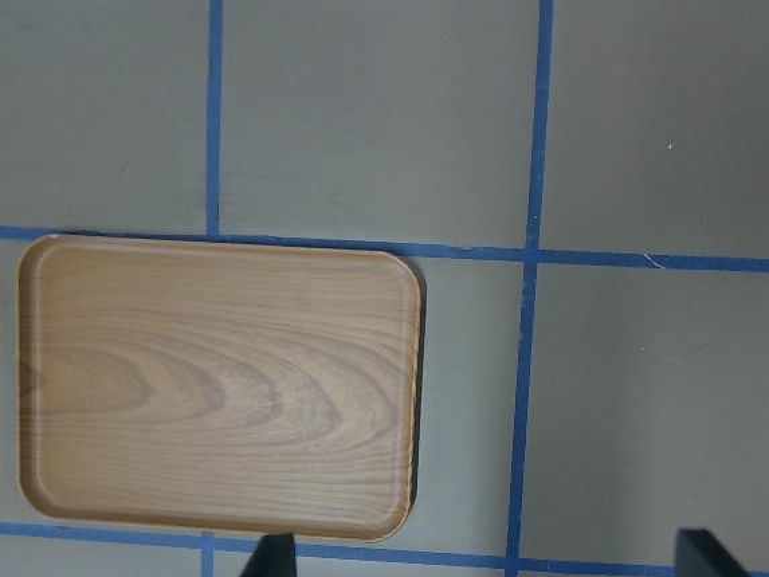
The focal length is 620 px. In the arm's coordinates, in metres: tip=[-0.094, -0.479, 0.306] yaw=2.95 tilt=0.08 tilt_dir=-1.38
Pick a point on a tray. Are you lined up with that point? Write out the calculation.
Tray: pixel (210, 385)
Spot straight below the gripper: (465, 382)
Gap right in the image ≈ -0.200 m
Gap up in the image ≈ 0.001 m
Image right, in the arm's axes = (cos(yaw), sin(yaw)) = (cos(2.95), sin(2.95)) = (-0.982, 0.190)
Image up, in the arm's axes = (-sin(yaw), cos(yaw)) = (-0.190, -0.982)
Move = gap right · image right + gap up · image up = -0.200 · (-0.982, 0.190) + 0.001 · (-0.190, -0.982) = (0.196, -0.039) m
New position = tip + move = (-0.094, -0.479) + (0.196, -0.039) = (0.102, -0.518) m
Length of the move = √(0.196² + (-0.039)²) = 0.200 m
Lined up (within 0.02 m)? 0.200 ≥ 0.02, so no
